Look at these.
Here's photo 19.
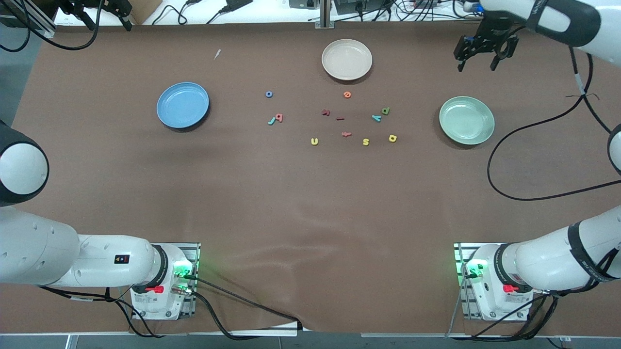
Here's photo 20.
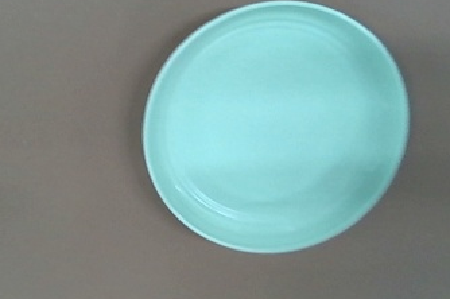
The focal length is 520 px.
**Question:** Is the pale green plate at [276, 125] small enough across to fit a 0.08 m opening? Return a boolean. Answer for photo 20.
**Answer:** false

